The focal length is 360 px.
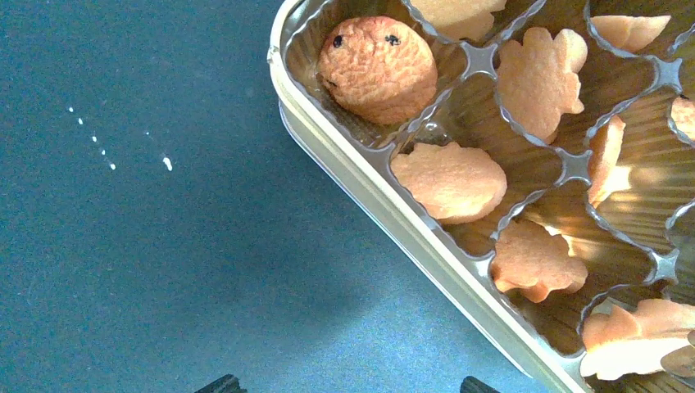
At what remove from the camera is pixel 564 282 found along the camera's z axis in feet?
0.386

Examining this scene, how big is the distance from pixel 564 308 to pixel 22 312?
7.71 inches

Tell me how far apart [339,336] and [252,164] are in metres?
0.080

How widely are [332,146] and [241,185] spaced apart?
2.40 inches

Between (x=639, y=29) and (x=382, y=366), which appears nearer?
(x=639, y=29)

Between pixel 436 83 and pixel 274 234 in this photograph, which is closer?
pixel 436 83

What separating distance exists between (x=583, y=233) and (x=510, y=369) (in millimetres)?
75

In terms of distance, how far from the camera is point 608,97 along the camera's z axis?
0.386 ft

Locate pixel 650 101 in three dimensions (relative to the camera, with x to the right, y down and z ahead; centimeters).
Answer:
(9.7, -3.2, 11.5)

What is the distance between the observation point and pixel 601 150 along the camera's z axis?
0.116m

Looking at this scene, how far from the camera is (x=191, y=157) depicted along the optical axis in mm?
142

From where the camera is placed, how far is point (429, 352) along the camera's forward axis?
0.154m

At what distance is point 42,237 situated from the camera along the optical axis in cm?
13.5

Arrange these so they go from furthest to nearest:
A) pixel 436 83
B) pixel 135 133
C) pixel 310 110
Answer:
1. pixel 135 133
2. pixel 436 83
3. pixel 310 110

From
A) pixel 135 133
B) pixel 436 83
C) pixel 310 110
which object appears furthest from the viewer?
pixel 135 133

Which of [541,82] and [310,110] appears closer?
[310,110]

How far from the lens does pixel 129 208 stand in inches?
5.46

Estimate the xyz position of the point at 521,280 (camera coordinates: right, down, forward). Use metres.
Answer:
(0.056, 0.027, 0.117)

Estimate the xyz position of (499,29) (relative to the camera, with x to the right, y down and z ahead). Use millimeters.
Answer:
(55, -62, 130)

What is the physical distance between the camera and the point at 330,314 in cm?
14.8

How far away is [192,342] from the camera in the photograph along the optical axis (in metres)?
0.141

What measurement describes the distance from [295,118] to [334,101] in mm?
34
